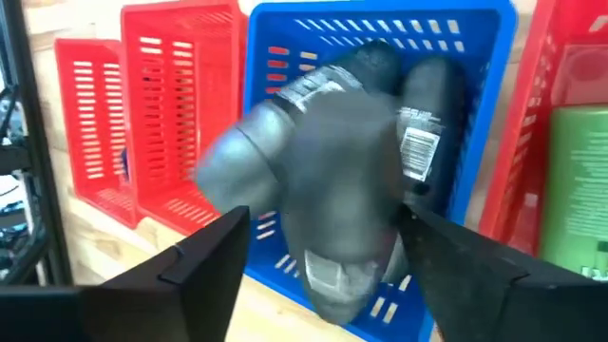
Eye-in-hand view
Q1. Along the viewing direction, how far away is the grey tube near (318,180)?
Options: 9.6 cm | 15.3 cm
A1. 9.6 cm

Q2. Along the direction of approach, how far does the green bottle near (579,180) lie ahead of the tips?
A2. 1.2 cm.

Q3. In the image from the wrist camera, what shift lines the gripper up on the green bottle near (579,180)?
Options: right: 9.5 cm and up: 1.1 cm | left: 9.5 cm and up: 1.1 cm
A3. right: 9.5 cm and up: 1.1 cm

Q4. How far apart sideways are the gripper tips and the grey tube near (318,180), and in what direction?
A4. Left: 0.5 cm.

